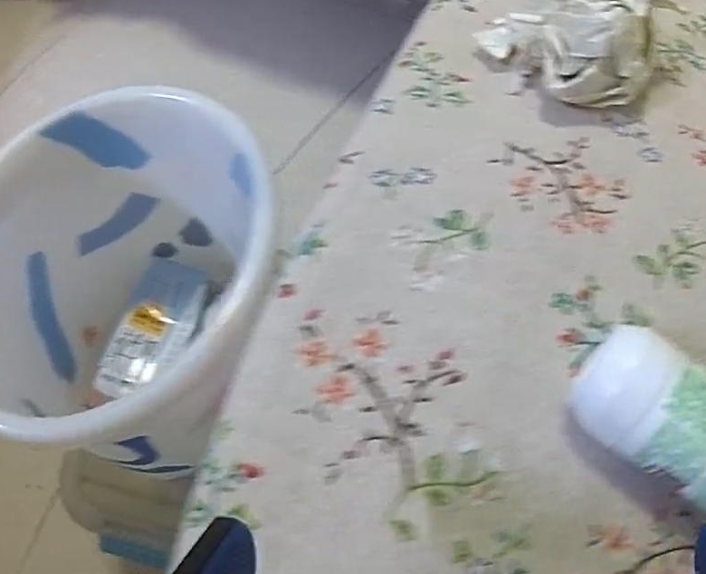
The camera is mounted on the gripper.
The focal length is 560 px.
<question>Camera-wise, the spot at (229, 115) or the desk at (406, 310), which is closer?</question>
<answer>The desk at (406, 310)</answer>
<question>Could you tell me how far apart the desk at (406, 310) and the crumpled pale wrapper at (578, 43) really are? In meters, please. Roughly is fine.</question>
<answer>0.14 m</answer>
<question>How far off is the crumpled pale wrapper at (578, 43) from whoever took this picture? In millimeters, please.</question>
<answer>214 mm</answer>
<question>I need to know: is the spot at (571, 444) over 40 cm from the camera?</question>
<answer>No</answer>
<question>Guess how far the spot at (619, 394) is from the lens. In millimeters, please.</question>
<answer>144 mm</answer>
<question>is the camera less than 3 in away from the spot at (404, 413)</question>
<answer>No</answer>
